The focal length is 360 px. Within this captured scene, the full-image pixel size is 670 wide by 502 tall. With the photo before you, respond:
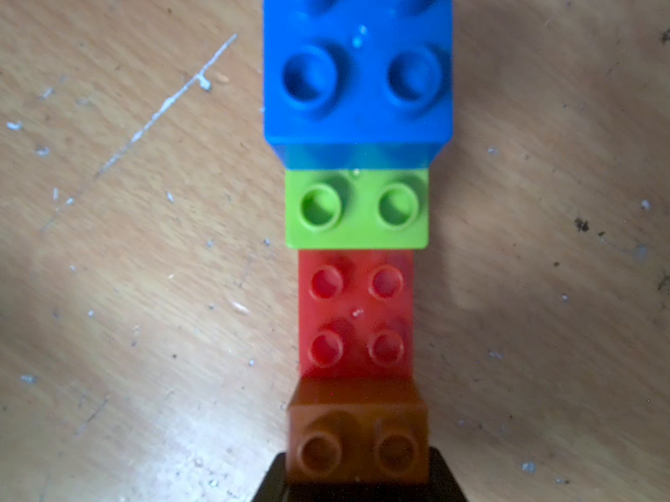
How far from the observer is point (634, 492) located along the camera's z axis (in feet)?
0.385

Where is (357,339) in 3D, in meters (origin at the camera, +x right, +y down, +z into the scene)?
(0.006, 0.020, 0.088)

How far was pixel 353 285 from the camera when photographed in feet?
0.288

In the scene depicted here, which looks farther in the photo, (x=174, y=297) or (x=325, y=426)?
(x=174, y=297)

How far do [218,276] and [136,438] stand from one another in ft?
0.186

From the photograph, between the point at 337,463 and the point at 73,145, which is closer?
the point at 337,463

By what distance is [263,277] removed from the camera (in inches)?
4.69

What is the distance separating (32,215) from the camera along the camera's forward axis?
12.0cm

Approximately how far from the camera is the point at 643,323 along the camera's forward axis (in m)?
0.119

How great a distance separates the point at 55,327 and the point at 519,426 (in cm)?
15.6

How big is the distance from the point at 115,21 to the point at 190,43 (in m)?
0.025

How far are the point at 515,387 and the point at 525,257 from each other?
41 mm

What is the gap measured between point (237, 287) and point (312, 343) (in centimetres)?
4.4

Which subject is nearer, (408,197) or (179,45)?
(408,197)

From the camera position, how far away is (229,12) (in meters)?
0.122

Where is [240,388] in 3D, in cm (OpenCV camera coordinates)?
(-3.1, 4.3, 11.8)

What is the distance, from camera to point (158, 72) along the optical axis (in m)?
0.121

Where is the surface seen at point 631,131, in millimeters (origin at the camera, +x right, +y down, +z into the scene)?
(100, -38, 121)

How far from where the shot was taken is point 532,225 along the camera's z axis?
120 mm

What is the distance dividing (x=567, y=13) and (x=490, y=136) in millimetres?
47

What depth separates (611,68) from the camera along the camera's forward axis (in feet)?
0.399
